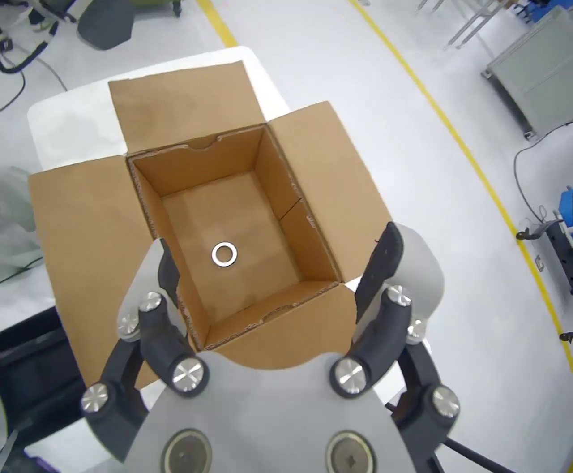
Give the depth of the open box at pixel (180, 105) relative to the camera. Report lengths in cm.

34 cm.

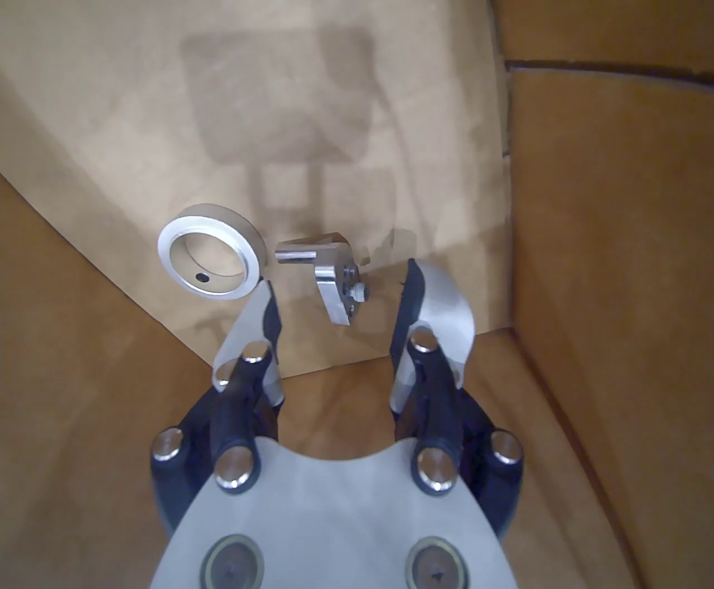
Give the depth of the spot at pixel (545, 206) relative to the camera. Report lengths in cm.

9 cm.

